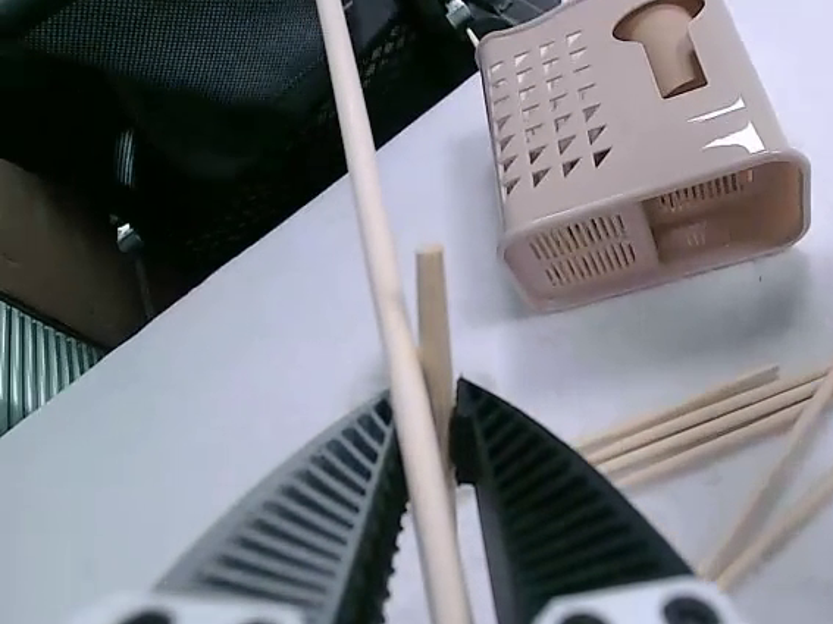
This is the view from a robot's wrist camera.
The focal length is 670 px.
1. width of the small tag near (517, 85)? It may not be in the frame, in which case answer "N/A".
N/A
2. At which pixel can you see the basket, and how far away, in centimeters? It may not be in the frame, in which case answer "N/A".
(632, 173), 28.8 centimeters
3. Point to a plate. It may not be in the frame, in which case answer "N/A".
N/A
